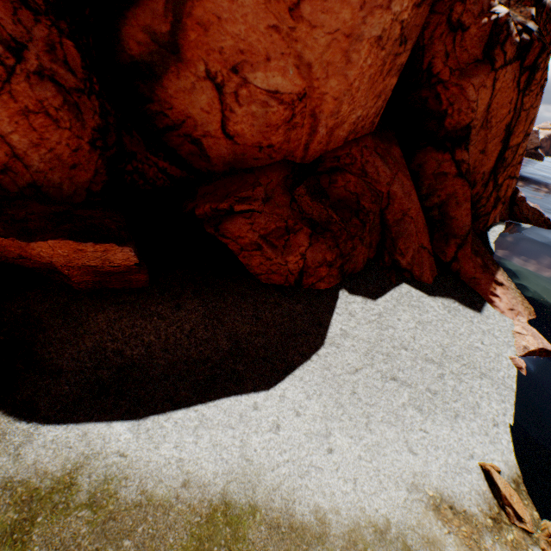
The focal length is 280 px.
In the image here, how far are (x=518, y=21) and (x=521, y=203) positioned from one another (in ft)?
66.9

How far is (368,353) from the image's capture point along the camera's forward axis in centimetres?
981

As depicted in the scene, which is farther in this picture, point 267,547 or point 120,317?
point 120,317

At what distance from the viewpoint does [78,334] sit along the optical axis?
745 cm

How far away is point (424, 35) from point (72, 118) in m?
16.7

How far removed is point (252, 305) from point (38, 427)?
244 inches

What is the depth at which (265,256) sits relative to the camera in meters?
10.4

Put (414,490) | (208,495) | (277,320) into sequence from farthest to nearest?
(277,320)
(414,490)
(208,495)

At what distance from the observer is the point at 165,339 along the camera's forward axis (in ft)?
27.8

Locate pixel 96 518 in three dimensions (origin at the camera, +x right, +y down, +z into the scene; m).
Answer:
(-3.58, 4.85, 5.51)

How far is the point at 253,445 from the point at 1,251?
7.83 metres

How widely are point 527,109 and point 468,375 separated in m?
19.2

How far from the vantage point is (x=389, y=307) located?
11.5 m

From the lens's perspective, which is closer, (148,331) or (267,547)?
(267,547)

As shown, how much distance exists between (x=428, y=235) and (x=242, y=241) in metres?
10.6

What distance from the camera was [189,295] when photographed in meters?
9.17

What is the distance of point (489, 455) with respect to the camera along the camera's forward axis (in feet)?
29.3

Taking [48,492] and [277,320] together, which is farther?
[277,320]

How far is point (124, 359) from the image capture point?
7857mm

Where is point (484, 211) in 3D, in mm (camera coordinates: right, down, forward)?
(17182, -5243, 22686)

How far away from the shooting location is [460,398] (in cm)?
1006

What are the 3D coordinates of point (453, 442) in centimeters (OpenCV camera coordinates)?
(557, 525, 865)

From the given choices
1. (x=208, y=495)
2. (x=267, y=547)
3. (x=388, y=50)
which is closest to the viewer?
(x=267, y=547)
